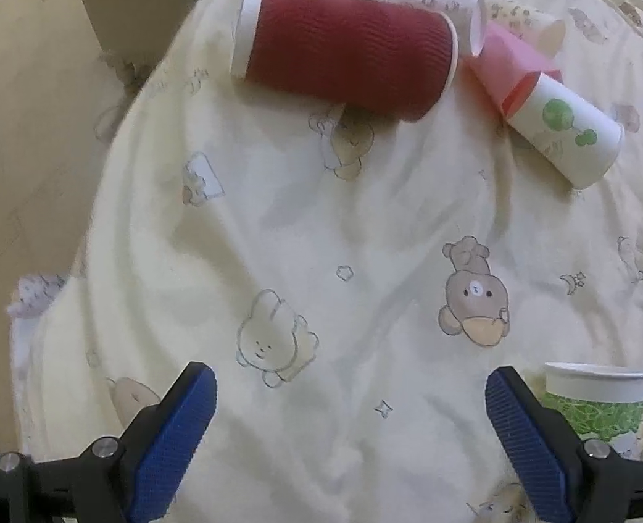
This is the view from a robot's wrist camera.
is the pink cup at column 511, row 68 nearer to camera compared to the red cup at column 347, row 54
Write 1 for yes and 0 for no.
0
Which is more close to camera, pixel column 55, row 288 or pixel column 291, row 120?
Pixel column 291, row 120 is the nearer one.
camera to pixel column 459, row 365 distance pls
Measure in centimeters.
The camera is 20.5 centimeters from pixel column 459, row 365.
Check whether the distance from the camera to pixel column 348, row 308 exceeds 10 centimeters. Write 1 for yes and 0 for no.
1
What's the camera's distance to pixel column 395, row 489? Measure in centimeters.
15.9 centimeters.
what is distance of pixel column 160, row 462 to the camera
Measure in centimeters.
Its depth is about 7.4 centimeters.
